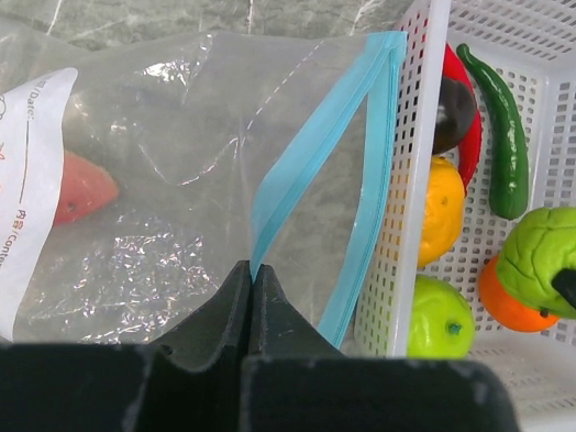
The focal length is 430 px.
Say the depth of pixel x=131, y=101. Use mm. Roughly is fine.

~291 mm

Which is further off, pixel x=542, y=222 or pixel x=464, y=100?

pixel x=464, y=100

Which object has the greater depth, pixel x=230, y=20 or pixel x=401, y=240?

pixel x=230, y=20

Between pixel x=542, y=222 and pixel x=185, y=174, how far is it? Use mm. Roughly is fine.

~241 mm

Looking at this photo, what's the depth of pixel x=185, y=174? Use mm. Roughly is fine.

~309 mm

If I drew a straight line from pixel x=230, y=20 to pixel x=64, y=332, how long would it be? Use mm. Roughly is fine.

~248 mm

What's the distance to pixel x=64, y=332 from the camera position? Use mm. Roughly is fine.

~283 mm

